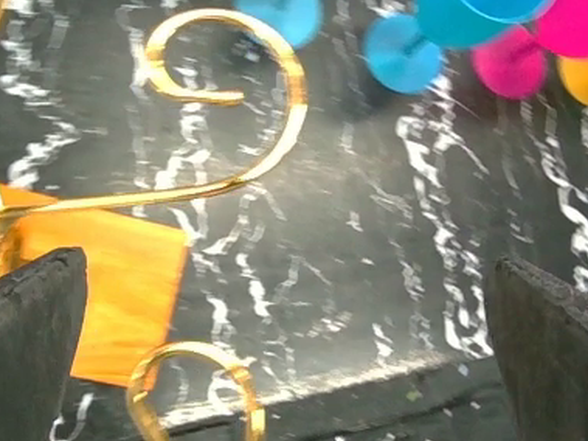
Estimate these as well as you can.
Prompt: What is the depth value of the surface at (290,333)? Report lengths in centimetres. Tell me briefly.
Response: 54.4 cm from the camera.

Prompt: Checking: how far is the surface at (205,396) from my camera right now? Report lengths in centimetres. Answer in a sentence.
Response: It's about 52.1 cm away.

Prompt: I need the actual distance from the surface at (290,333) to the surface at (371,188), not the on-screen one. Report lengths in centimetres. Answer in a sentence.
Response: I get 14.0 cm.

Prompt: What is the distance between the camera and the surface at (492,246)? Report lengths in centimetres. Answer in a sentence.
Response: The depth is 59.9 cm.

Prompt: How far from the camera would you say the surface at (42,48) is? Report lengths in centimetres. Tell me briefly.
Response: Approximately 51.7 cm.

